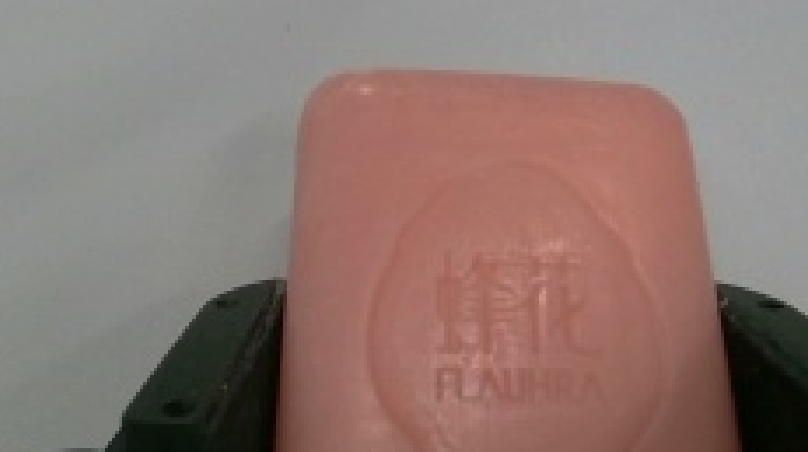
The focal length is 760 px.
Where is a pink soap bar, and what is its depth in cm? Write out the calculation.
Location: (508, 401)
Edge pixels: (281, 394), (729, 394)
Size in pixels = 729 − 281 = 448 px
Real size ≈ 4.4 cm
Depth = focal length × real size / size in pixels = 760 × 4.4 / 448 = 7.5 cm
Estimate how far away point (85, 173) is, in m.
0.121
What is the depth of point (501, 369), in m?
0.071
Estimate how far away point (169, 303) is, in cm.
11.4
